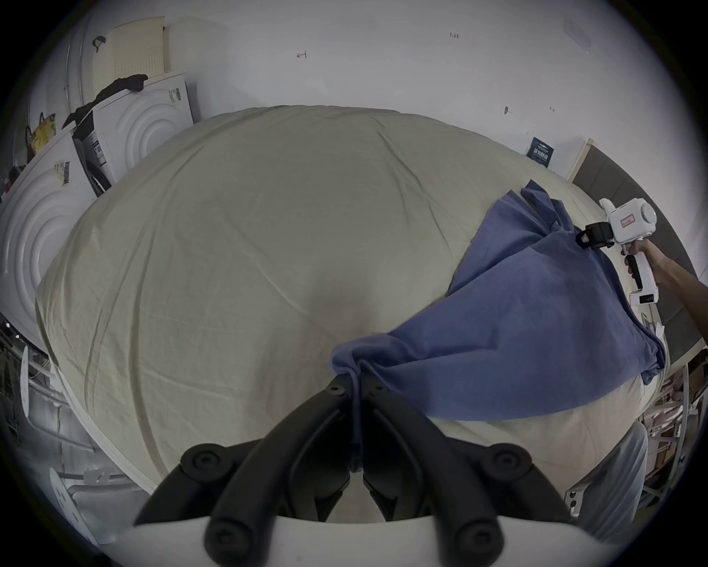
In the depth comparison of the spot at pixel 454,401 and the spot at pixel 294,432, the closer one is the spot at pixel 294,432.
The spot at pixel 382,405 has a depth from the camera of 8.3 cm.
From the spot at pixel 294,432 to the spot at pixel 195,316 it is 14.0 cm.
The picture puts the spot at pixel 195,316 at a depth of 14.3 cm.
